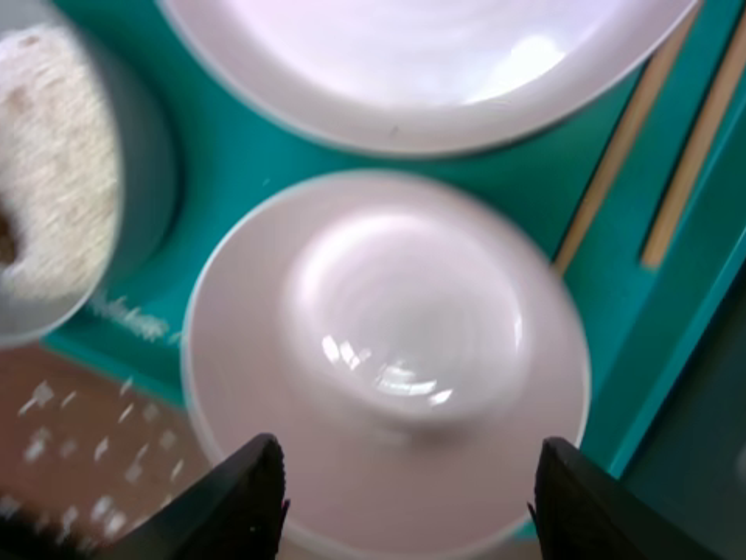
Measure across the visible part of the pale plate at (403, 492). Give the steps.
Physical span ≈ 11.7 cm
Opposite edges: (239, 223), (526, 504)
Span in the image = √((526 - 239)² + (504 - 223)²) = 402 px
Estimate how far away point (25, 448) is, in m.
0.237
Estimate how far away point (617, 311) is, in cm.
17.5
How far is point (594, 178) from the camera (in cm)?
16.7
